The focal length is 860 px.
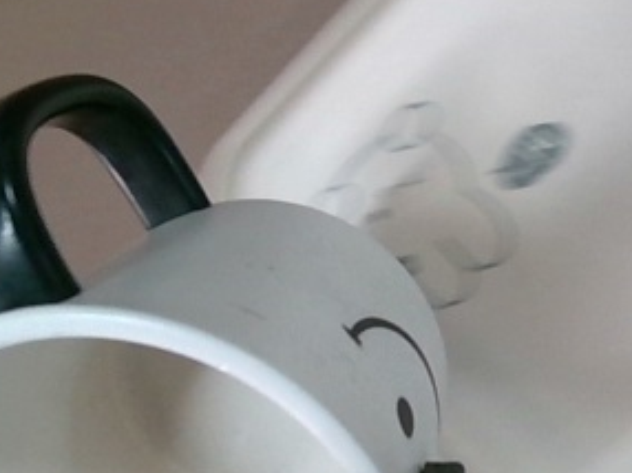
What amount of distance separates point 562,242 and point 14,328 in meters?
0.202

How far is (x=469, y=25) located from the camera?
289mm

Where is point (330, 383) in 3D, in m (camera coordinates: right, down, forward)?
(0.003, 0.022, 0.132)

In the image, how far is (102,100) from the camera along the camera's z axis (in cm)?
16.1

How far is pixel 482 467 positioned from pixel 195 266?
195 mm

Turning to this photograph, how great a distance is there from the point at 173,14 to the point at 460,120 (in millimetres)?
112

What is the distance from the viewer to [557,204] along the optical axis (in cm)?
28.8

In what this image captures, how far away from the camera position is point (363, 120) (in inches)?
11.98

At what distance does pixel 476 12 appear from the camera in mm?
288

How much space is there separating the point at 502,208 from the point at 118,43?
153 mm

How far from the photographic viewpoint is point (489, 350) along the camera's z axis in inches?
11.85

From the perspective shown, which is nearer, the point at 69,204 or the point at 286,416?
the point at 286,416

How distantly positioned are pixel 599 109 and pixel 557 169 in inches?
0.98

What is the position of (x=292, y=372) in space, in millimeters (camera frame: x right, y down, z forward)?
(-3, 19, 127)

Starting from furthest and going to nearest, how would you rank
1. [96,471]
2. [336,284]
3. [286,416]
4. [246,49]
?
[246,49] > [286,416] > [96,471] > [336,284]

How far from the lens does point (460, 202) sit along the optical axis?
11.75 inches

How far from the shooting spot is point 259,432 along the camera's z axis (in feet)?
0.733

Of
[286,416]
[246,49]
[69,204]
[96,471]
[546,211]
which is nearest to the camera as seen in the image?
[96,471]

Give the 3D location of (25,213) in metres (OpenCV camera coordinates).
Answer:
(-0.043, -0.004, 0.140)

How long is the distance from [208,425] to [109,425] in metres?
0.025

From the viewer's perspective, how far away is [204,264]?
0.484 feet

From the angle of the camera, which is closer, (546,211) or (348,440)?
(348,440)
